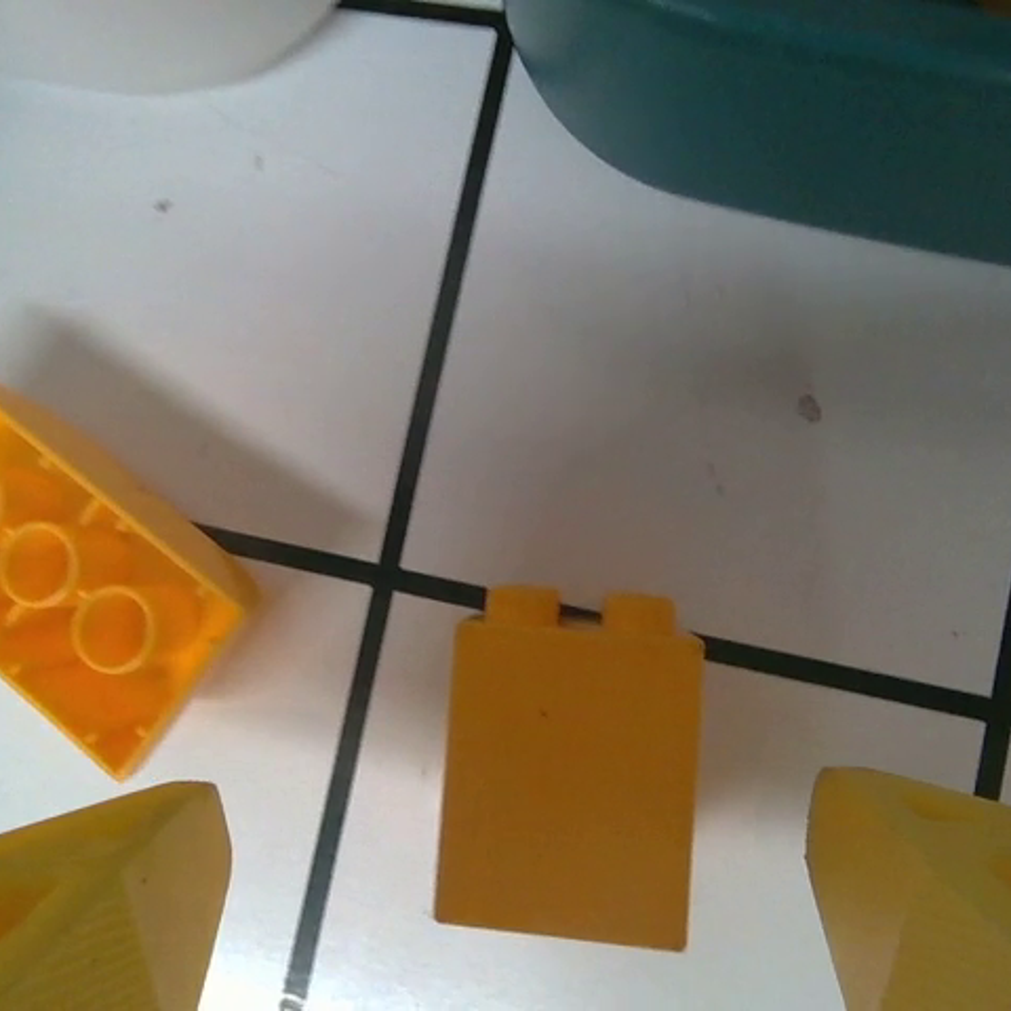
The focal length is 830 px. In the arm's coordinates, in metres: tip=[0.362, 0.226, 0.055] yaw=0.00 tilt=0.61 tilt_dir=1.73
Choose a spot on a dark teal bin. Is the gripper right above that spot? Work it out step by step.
Dark teal bin: at (854, 119)
Where the gripper would land: (521, 800)
Offset right in the image ≈ 0.038 m
Offset up in the image ≈ 0.074 m
Image right, in the arm's axes = (cos(yaw), sin(yaw)) = (cos(0.00), sin(0.00)) = (1.000, 0.000)
Image up, in the arm's axes = (-sin(yaw), cos(yaw)) = (0.000, 1.000)
Move = offset right * image right + offset up * image up = 0.038 * (1.000, 0.000) + 0.074 * (0.000, 1.000) = (0.038, 0.074) m
New position = tip + move = (0.362, 0.226) + (0.038, 0.074) = (0.400, 0.300) m
Length of the move = sqrt(0.038^2 + 0.074^2) = 0.083 m
Lined up (within 0.02 m)? 0.083 >= 0.02, so no
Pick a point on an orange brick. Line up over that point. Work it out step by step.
Orange brick: at (569, 780)
Where the gripper would land: (521, 800)
Offset right in the image ≈ 0.006 m
Offset up in the image ≈ 0.002 m
Image right, in the arm's axes = (cos(yaw), sin(yaw)) = (cos(0.00), sin(0.00)) = (1.000, 0.000)
Image up, in the arm's axes = (-sin(yaw), cos(yaw)) = (0.000, 1.000)
Move = offset right * image right + offset up * image up = 0.006 * (1.000, 0.000) + 0.002 * (0.000, 1.000) = (0.006, 0.002) m
New position = tip + move = (0.362, 0.226) + (0.006, 0.002) = (0.368, 0.228) m
Length of the move = sqrt(0.006^2 + 0.002^2) = 0.006 m
Lined up before moving (within 0.02 m)? 0.006 < 0.02, so yes
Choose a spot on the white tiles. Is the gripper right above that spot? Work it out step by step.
White tiles: at (725, 399)
Where the gripper would land: (521, 800)
Offset right in the image ≈ 0.032 m
Offset up in the image ≈ 0.058 m
Image right, in the arm's axes = (cos(yaw), sin(yaw)) = (cos(0.00), sin(0.00)) = (1.000, 0.000)
Image up, in the arm's axes = (-sin(yaw), cos(yaw)) = (0.000, 1.000)
Move = offset right * image right + offset up * image up = 0.032 * (1.000, 0.000) + 0.058 * (0.000, 1.000) = (0.032, 0.058) m
New position = tip + move = (0.362, 0.226) + (0.032, 0.058) = (0.394, 0.284) m
Length of the move = sqrt(0.032^2 + 0.058^2) = 0.066 m
Lined up (within 0.02 m)? 0.066 >= 0.02, so no
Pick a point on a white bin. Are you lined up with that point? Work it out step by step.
White bin: at (137, 32)
Where the gripper would land: (521, 800)
Offset right in the image ≈ -0.058 m
Offset up in the image ≈ 0.113 m
Image right, in the arm's axes = (cos(yaw), sin(yaw)) = (cos(0.00), sin(0.00)) = (1.000, 0.000)
Image up, in the arm's axes = (-sin(yaw), cos(yaw)) = (0.000, 1.000)
Move = offset right * image right + offset up * image up = -0.058 * (1.000, 0.000) + 0.113 * (0.000, 1.000) = (-0.058, 0.113) m
New position = tip + move = (0.362, 0.226) + (-0.058, 0.113) = (0.304, 0.339) m
Length of the move = sqrt((-0.058)^2 + 0.113^2) = 0.127 m
Lined up (within 0.02 m)? 0.127 >= 0.02, so no
